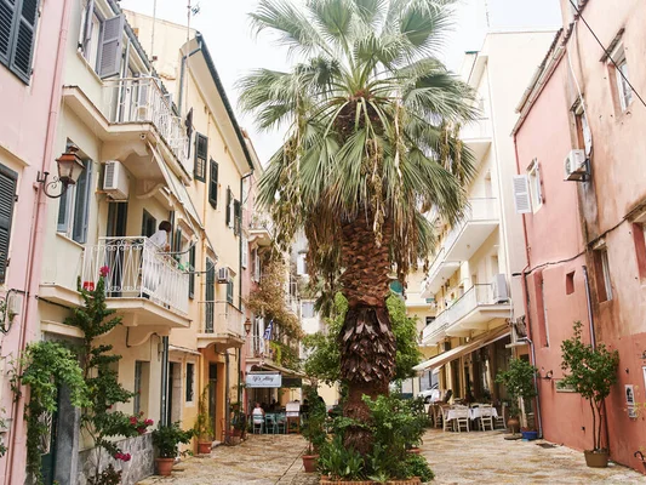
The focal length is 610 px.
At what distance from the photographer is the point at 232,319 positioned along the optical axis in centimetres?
1877

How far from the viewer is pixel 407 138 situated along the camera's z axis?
478 inches

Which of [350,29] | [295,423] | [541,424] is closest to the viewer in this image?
[350,29]

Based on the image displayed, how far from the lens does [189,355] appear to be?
16.7 meters

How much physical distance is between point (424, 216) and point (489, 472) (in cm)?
557

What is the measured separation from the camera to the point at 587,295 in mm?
13658

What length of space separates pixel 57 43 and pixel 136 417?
19.9 ft

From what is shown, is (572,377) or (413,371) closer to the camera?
(572,377)

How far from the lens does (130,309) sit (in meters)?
10.2

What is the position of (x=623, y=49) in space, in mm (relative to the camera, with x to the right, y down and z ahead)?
(5690, -3659, 11455)

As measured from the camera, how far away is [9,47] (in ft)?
25.6

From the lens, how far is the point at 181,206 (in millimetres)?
13378

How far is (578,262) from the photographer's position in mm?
14236

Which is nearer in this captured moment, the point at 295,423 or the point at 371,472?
the point at 371,472

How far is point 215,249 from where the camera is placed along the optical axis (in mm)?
19597

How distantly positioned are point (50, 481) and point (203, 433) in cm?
785

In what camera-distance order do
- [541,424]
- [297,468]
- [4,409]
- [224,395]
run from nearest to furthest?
[4,409] → [297,468] → [541,424] → [224,395]

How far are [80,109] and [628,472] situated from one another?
38.2 feet

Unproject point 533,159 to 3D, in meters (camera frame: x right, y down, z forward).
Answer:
(6.11, -2.40, 17.53)

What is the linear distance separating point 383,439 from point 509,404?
12194 millimetres

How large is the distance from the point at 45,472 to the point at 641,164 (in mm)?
10979

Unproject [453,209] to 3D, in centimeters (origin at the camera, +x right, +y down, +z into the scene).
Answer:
(248, -63, 1147)

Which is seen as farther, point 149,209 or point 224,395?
point 224,395
